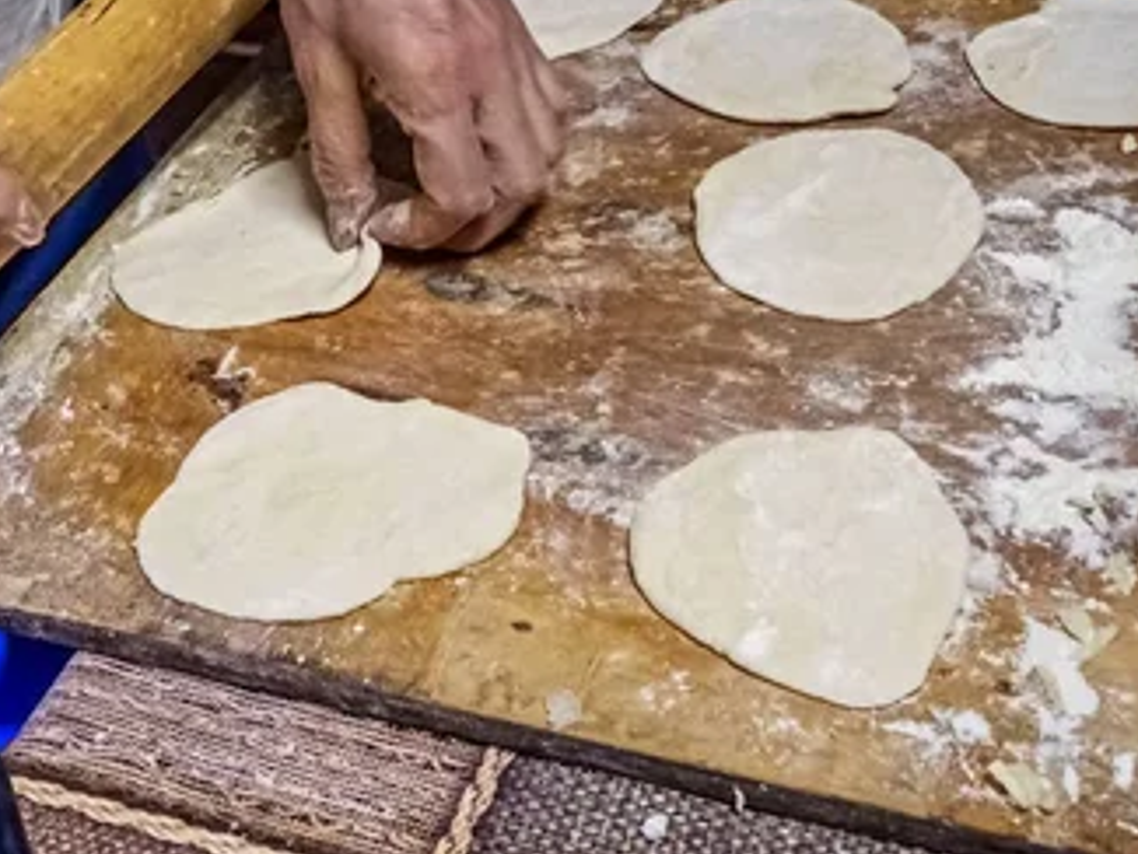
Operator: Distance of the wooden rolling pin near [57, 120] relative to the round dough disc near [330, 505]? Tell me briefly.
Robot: I'd say 17.2cm.
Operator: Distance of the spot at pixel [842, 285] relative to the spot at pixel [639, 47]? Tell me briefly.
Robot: I'd say 19.4cm.
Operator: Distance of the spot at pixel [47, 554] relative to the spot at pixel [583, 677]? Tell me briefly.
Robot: I'd say 19.1cm.
